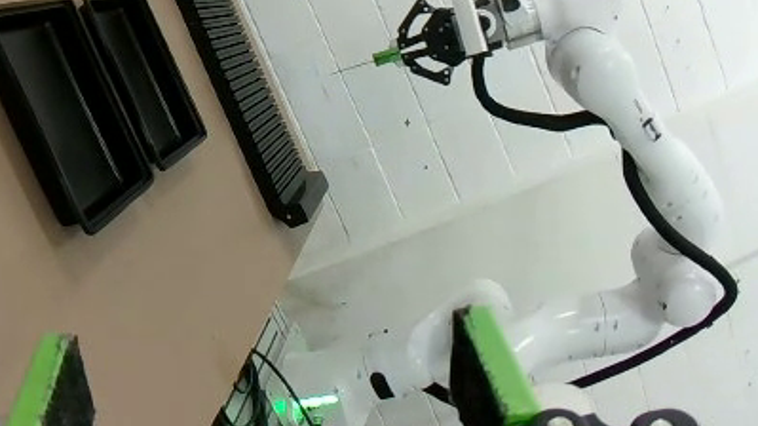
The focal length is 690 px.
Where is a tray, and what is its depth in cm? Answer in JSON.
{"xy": [65, 111], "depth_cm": 57.3}
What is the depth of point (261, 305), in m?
0.803
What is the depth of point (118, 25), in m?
0.727
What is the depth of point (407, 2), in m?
2.037
